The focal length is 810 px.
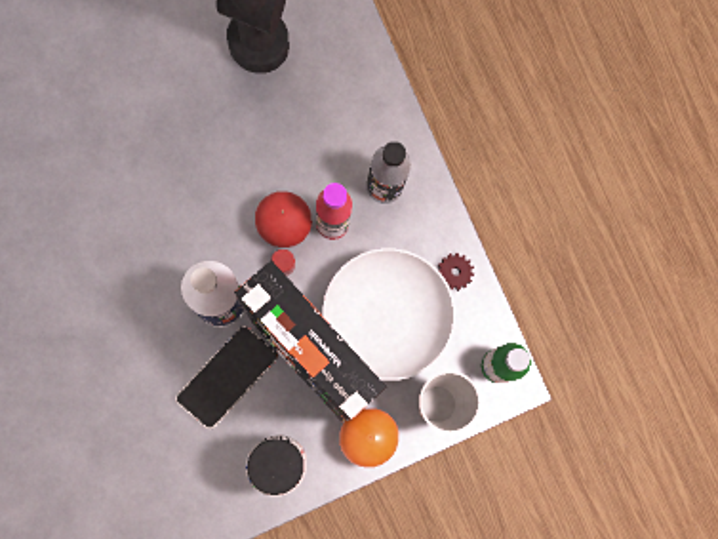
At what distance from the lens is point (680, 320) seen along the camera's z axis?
2012mm

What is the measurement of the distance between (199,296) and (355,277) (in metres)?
0.244

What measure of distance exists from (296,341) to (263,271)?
83mm

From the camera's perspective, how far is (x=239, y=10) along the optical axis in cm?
109.0

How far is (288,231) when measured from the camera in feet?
3.689

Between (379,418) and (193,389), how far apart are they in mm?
263

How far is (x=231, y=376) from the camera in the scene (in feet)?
3.737

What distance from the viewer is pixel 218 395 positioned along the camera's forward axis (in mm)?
1133

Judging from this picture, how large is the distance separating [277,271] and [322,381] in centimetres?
12.8

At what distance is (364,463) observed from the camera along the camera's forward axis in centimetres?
107.7

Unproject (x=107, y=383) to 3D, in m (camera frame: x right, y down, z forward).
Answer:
(-0.343, 0.159, 1.136)

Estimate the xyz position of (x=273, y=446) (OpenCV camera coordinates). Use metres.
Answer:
(-0.107, 0.222, 1.008)

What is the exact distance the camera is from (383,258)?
1155 mm

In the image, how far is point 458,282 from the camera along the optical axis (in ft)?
3.870

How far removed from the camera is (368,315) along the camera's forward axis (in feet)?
3.841

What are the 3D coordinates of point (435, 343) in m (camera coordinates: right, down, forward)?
(0.109, 0.107, 1.144)
